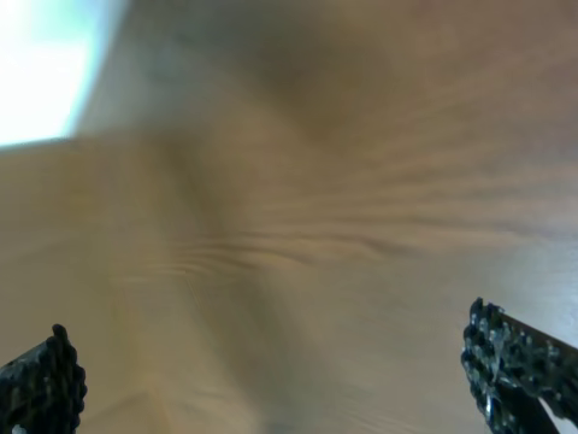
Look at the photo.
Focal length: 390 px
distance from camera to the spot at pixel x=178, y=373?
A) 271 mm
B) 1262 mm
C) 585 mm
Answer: C
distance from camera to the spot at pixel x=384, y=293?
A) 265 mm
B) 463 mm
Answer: A
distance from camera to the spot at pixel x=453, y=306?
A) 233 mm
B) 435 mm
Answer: A
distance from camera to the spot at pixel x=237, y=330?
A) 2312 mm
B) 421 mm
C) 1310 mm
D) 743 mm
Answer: B
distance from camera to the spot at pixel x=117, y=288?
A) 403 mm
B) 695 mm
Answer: B
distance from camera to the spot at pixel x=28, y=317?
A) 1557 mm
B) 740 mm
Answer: B
